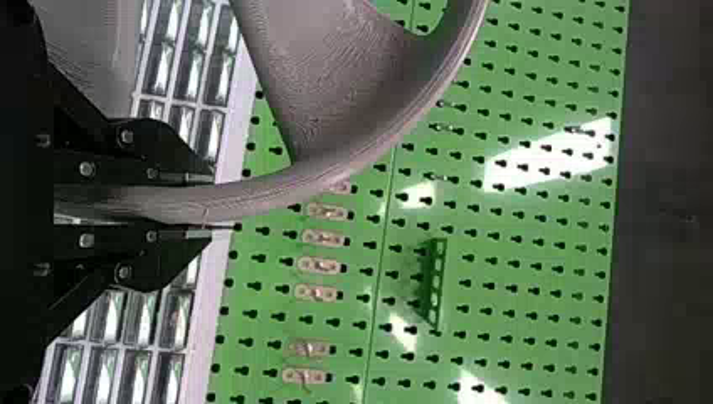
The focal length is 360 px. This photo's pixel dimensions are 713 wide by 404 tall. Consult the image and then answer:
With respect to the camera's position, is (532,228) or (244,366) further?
(532,228)

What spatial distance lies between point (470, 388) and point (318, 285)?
1.167 ft

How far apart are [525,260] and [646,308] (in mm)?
384

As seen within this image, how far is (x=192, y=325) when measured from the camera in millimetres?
490

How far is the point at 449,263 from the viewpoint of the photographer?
631mm

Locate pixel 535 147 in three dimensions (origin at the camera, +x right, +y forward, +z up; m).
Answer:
(0.370, 0.754, 0.121)

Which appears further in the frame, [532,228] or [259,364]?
[532,228]

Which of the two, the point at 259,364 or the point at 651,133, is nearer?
the point at 259,364

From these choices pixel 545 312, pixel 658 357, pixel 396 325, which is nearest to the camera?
pixel 396 325

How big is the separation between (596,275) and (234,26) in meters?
0.83

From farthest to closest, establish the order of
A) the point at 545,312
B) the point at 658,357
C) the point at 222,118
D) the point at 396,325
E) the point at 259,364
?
the point at 658,357, the point at 545,312, the point at 396,325, the point at 259,364, the point at 222,118

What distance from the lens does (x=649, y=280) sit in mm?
852

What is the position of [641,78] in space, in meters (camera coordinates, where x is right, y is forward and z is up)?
(0.690, 0.874, 0.310)

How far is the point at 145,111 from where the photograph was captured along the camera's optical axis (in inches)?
19.74

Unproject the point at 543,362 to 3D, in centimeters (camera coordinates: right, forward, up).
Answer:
(37.3, 72.3, -31.6)

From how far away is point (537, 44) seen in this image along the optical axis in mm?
770

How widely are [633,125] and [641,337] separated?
0.50m

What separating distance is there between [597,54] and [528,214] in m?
0.40

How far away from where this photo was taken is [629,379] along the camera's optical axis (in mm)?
830

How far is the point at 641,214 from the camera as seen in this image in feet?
2.81

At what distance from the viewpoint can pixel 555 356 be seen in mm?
727

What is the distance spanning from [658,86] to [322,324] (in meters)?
0.97

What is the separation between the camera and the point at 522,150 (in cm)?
74.9
